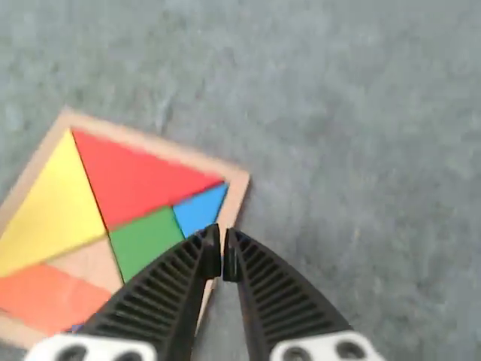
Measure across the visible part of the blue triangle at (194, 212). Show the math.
Real size ≈ 2.9 cm
Opposite edges: (177, 222), (223, 197)
Size in the image = √((223 - 177)² + (222 - 197)²) = 52 px
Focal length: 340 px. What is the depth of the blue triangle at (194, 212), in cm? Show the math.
Depth = focal length × real size / size in the image = 340 × 2.9 / 52 = 19.0 cm
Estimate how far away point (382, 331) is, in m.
0.179
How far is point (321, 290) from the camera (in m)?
0.186
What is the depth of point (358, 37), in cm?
26.3
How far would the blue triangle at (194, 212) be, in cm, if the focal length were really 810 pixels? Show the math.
Depth = focal length × real size / size in the image = 810 × 2.9 / 52 = 45.2 cm
